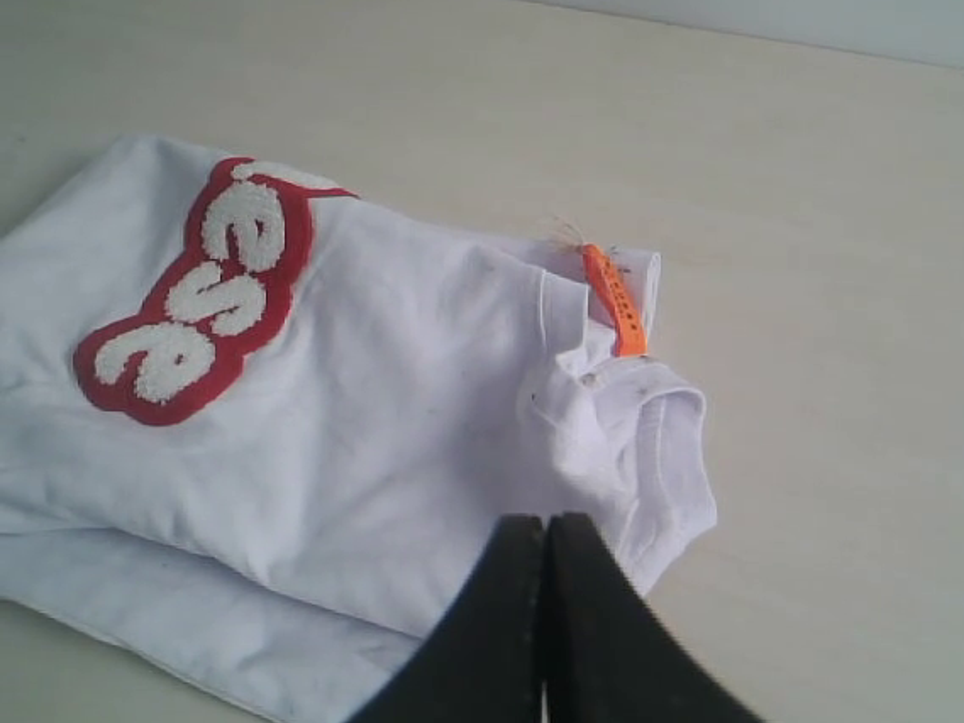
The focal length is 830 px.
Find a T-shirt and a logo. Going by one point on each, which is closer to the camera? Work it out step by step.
T-shirt: pixel (392, 412), depth ≈ 32.7 cm
Logo: pixel (195, 295), depth ≈ 36.4 cm
Compare the depths: 32.7 < 36.4
Answer: T-shirt
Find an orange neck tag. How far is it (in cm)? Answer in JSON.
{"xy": [619, 302], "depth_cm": 35.2}
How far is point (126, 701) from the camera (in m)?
0.28
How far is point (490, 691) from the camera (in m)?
0.07
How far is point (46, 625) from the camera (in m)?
0.30
